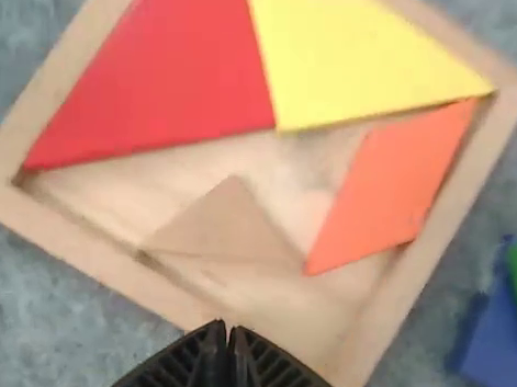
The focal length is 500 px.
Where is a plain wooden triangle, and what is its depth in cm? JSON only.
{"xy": [226, 227], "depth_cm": 14.8}
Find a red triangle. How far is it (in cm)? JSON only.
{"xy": [175, 78], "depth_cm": 14.1}
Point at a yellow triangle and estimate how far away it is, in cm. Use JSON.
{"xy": [344, 57], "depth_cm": 14.9}
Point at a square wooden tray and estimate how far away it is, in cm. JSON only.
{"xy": [90, 213], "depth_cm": 14.2}
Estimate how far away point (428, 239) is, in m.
0.15
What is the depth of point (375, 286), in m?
0.15
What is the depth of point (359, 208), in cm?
15.1
